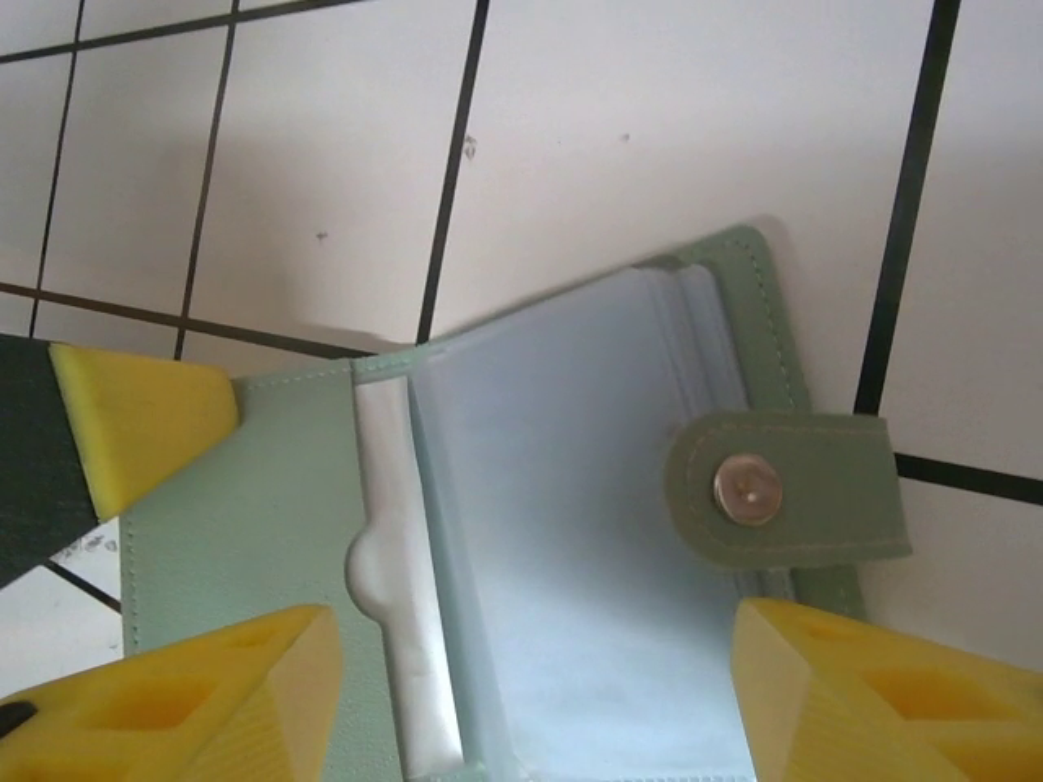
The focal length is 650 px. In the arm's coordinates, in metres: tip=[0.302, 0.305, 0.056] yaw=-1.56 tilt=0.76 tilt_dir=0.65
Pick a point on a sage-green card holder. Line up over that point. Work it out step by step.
Sage-green card holder: pixel (533, 505)
Where the gripper would land: (625, 595)
Gap right in the picture ≈ -0.020 m
Gap up in the picture ≈ 0.017 m
Picture right, in the arm's axes = (cos(yaw), sin(yaw)) = (cos(-1.56), sin(-1.56)) = (0.011, -1.000)
Picture up, in the arm's axes = (-sin(yaw), cos(yaw)) = (1.000, 0.011)
Move = gap right × picture right + gap up × picture up = -0.020 × (0.011, -1.000) + 0.017 × (1.000, 0.011) = (0.017, 0.020) m
Target = tip + move = (0.302, 0.305) + (0.017, 0.020) = (0.319, 0.325) m
Length of the move = √(0.017² + 0.020²) = 0.026 m
Lined up before moving (within 0.02 m)? 0.026 ≥ 0.02, so no
